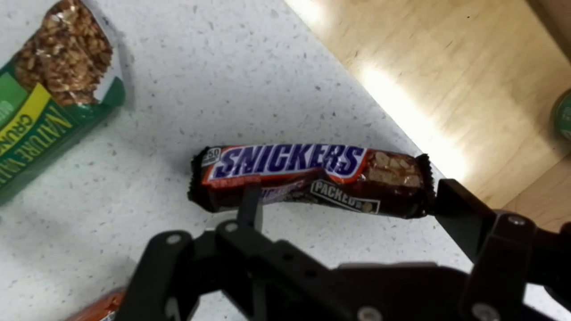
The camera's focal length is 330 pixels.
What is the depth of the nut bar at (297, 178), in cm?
16.8
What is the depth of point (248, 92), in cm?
17.0
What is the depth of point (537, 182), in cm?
35.9
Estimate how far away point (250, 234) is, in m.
0.11
